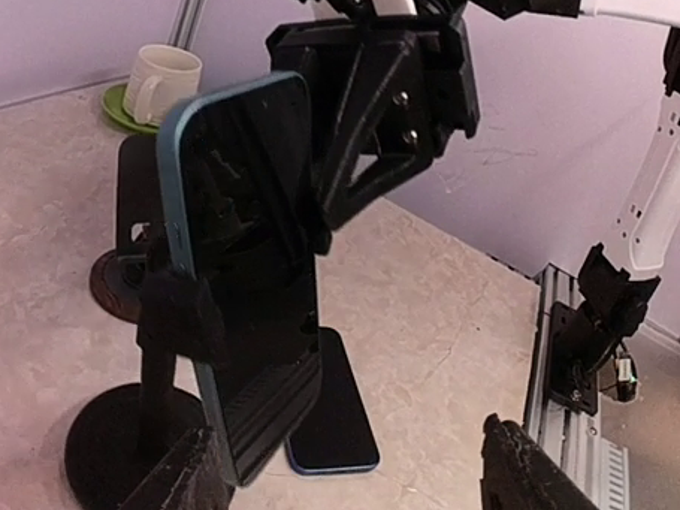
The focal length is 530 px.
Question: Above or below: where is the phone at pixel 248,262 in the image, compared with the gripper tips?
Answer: above

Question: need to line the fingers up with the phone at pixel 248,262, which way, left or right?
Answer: left

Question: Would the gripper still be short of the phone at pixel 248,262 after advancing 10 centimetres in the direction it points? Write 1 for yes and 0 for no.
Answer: 0

